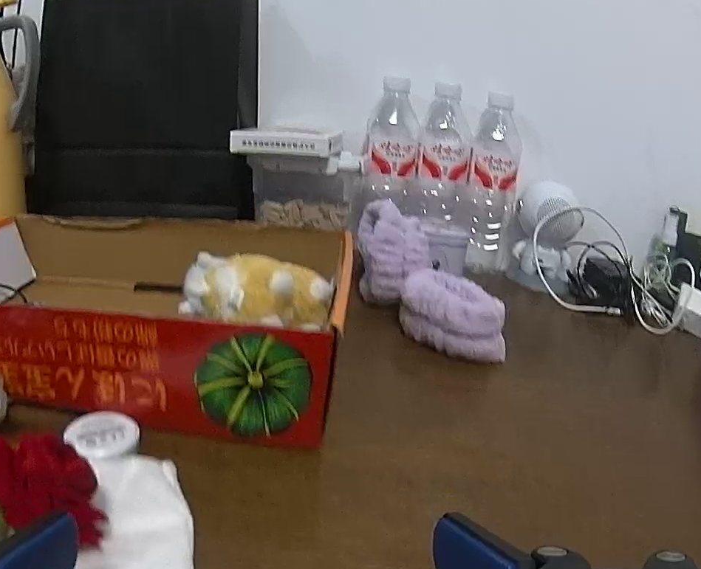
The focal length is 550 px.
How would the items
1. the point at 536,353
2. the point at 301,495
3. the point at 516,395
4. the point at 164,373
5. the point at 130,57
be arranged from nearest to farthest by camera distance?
the point at 301,495 < the point at 164,373 < the point at 516,395 < the point at 536,353 < the point at 130,57

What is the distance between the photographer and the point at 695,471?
0.305 m

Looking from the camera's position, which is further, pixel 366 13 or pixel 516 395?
pixel 366 13

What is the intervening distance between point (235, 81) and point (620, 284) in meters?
0.499

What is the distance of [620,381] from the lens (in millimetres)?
427

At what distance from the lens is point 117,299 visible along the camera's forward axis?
0.465m

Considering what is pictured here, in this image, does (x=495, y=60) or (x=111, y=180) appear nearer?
(x=111, y=180)

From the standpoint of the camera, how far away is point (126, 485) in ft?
0.723

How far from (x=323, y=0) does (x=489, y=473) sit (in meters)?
0.580

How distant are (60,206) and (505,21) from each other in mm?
593

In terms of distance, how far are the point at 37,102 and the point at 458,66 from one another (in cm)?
50.8

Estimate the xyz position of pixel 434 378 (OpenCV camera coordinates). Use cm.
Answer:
(6.1, 6.5, 38.5)

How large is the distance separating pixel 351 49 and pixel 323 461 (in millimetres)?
535

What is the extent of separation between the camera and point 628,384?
422 mm

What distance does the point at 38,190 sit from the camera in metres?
0.584

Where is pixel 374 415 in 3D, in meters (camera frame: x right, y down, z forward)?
(0.016, 0.078, 0.327)

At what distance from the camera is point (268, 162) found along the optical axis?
546mm

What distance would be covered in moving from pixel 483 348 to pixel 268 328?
0.211 meters

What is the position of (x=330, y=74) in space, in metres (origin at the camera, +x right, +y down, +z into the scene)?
(-0.017, -0.265, 0.654)

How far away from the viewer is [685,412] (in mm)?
388

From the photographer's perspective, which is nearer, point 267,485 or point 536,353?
point 267,485

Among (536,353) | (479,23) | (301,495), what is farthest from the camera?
(479,23)

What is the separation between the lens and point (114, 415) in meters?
0.270
